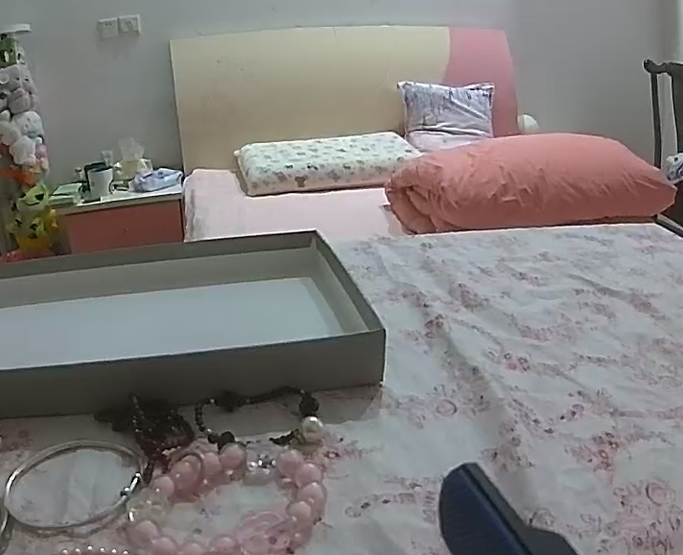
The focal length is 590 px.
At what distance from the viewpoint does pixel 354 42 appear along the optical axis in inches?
91.68

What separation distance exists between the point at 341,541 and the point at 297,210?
1.618 meters

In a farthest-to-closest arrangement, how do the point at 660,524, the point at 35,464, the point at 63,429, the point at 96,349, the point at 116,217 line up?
the point at 116,217 → the point at 96,349 → the point at 63,429 → the point at 35,464 → the point at 660,524

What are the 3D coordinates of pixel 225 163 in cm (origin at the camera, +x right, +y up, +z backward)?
(-45.9, 46.6, -234.2)

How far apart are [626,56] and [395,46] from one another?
1.344 m

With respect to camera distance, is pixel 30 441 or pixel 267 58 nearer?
pixel 30 441

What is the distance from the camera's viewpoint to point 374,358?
1.133 ft

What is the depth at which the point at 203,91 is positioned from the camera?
2.246 m

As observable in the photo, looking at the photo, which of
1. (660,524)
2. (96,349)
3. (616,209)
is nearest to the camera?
(660,524)

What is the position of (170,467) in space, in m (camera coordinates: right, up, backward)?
(-0.083, -0.094, -0.273)

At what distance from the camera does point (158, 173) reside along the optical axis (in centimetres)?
224.2

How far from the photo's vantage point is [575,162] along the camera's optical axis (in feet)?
4.640

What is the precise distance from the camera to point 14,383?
29.4 centimetres

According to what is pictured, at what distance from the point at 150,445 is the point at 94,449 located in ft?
0.108

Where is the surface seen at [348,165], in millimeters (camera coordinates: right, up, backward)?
(33, 386, -2036)

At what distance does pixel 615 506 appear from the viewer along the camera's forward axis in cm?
24.6

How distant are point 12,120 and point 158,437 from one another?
2.145 metres

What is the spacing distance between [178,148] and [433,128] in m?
1.058

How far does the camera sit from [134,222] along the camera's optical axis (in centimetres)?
207.6

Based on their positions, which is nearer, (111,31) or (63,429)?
(63,429)

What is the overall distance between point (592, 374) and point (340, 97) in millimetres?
2171

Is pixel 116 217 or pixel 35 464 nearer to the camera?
pixel 35 464

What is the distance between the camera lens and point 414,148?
2.304 m
